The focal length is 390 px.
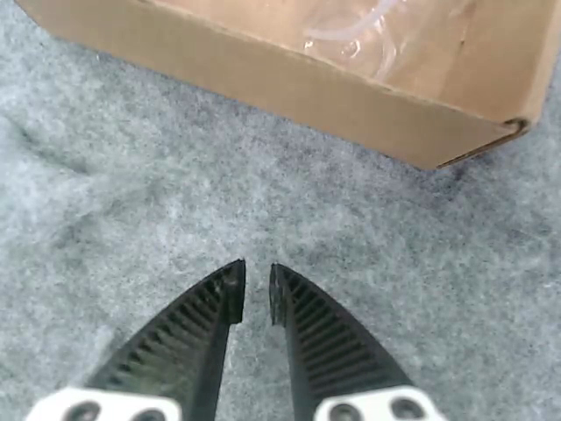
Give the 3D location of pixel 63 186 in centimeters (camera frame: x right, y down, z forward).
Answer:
(-7.7, -0.8, 13.7)

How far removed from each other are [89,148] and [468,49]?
139mm

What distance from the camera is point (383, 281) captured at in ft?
0.468

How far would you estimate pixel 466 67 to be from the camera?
0.447ft

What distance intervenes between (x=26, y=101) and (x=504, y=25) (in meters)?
0.160

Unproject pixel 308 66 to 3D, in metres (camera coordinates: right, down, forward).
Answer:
(0.005, -0.036, 0.099)

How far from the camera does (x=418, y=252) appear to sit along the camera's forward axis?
0.474ft

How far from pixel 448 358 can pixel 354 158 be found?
79 mm

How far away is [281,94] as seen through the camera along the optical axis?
0.123 meters

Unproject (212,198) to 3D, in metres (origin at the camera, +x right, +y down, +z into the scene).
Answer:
(-0.027, -0.004, 0.141)

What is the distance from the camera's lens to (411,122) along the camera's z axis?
0.366 feet

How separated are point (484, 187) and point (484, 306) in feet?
0.144

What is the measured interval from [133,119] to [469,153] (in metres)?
0.113

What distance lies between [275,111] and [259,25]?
3.4cm

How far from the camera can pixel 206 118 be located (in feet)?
0.471

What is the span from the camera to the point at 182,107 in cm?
14.3

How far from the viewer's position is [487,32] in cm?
13.1

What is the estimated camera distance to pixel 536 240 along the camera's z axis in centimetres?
14.8
